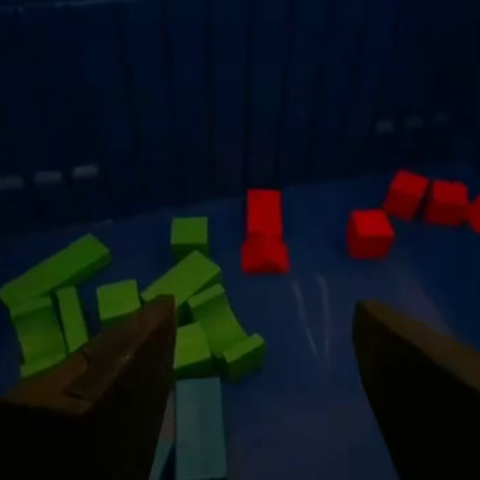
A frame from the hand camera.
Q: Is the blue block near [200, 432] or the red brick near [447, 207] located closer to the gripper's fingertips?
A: The blue block.
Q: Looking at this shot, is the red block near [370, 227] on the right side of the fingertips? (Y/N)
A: Y.
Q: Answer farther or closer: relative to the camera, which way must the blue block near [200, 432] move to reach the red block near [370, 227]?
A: Farther.
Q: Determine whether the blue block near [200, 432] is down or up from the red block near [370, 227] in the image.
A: Down.
